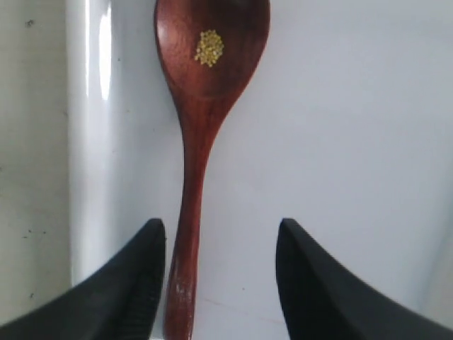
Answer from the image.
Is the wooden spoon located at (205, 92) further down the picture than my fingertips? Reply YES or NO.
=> NO.
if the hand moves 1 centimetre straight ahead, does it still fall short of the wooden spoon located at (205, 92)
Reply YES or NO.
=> YES.
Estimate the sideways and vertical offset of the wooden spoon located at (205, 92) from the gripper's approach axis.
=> Left: 0.007 m, up: 0.047 m.
